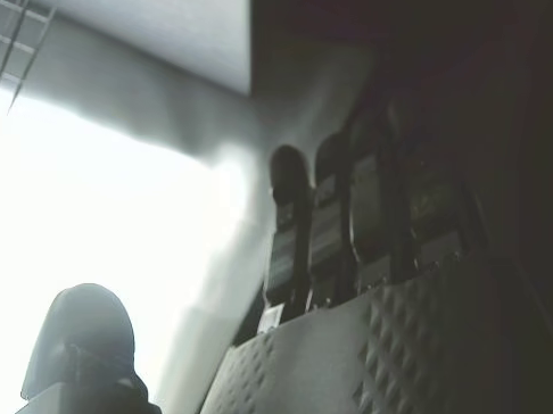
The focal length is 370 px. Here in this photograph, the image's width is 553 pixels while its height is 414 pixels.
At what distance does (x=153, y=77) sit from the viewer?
45.9 cm

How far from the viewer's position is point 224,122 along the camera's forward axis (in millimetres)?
463

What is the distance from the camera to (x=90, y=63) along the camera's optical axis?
0.455m

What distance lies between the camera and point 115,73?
45.7 cm

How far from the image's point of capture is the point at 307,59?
461 millimetres

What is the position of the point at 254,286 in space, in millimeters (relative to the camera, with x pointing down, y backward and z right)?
(102, -477, -29)

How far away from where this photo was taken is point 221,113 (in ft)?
1.518

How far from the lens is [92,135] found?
0.457 metres

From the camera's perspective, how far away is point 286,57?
1.513ft

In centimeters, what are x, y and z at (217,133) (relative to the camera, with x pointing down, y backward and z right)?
(-8.7, -46.5, -6.9)

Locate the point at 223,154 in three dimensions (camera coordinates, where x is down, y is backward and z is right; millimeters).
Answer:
(-63, -466, -63)

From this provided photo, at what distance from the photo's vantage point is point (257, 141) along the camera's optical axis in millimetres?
465
